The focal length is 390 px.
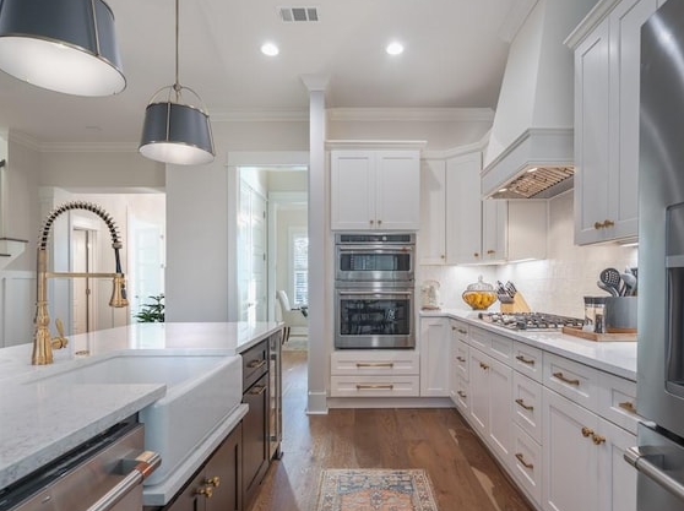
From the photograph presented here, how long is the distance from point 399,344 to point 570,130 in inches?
86.9

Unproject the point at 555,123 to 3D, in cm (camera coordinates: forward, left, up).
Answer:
(222, -120, 74)

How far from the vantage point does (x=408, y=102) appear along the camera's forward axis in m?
3.91

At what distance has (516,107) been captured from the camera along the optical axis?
8.12 feet

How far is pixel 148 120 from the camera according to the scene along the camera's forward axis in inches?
84.3

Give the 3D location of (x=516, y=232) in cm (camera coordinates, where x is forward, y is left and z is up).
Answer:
(326, -145, 19)

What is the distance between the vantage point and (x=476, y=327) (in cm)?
290

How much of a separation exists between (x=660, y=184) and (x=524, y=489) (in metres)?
1.80

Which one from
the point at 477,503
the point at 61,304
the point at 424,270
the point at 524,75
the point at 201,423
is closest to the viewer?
the point at 201,423

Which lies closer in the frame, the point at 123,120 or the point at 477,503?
the point at 477,503

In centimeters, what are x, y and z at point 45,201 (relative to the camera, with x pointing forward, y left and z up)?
(493, 386, 70)

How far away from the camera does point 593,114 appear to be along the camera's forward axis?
1.91 m

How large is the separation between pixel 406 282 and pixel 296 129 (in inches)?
78.6

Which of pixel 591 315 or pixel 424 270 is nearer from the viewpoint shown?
pixel 591 315

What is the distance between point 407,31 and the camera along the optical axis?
280 cm

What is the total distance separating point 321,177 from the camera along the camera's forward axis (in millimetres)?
3525

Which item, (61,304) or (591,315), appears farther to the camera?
(61,304)

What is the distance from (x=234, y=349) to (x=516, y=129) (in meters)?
2.08

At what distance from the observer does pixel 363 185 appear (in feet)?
11.9

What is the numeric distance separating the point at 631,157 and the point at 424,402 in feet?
8.94

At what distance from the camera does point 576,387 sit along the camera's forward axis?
1587 mm

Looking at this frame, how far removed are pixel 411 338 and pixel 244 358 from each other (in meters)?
2.12

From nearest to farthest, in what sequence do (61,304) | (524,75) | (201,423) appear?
1. (201,423)
2. (524,75)
3. (61,304)
